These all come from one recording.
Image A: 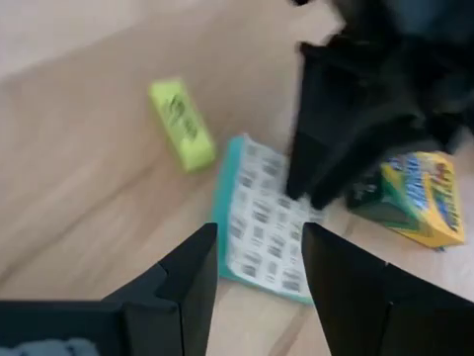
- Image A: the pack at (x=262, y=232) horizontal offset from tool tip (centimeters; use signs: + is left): -0.8
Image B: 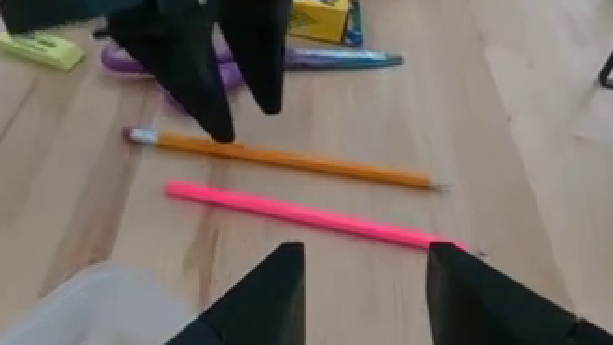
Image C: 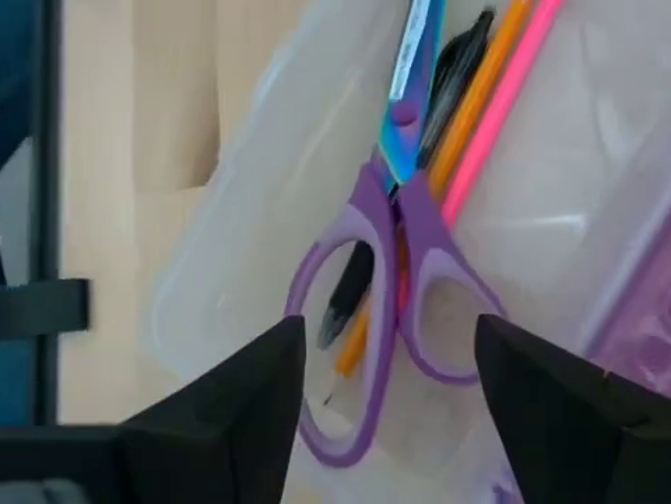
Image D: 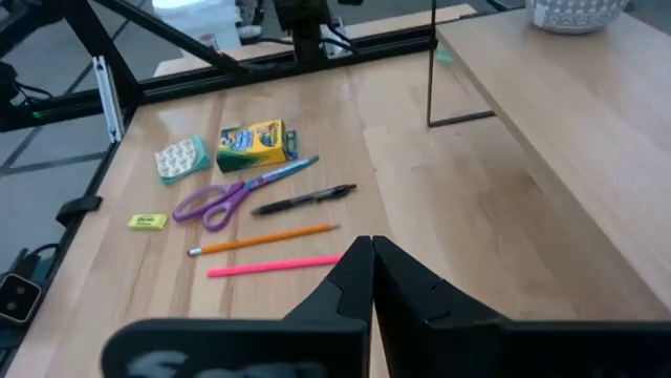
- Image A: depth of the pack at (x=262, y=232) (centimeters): 17.7
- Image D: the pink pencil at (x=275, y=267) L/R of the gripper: left
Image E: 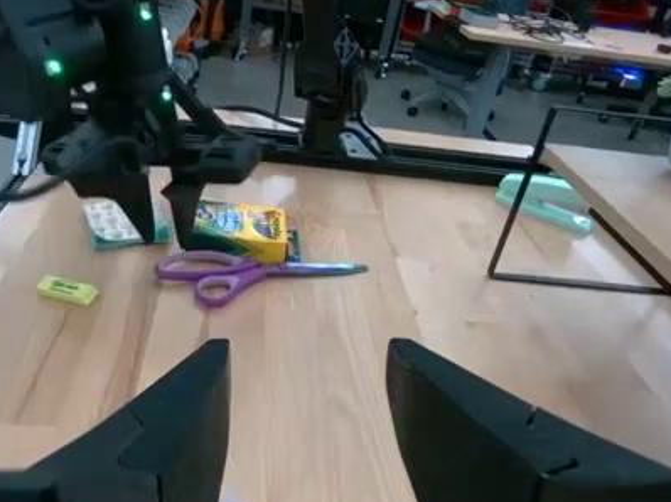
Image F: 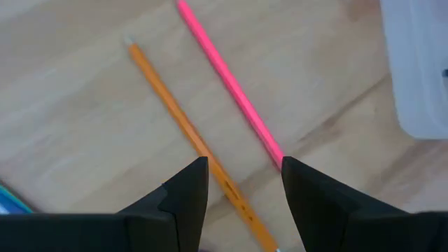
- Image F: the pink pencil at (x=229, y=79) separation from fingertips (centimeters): 6.6
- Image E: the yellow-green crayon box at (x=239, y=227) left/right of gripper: left
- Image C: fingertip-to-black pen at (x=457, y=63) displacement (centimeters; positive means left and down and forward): -3.1, -6.3, 8.7
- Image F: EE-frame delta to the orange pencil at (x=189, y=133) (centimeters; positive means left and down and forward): 3.3, -0.4, 3.4
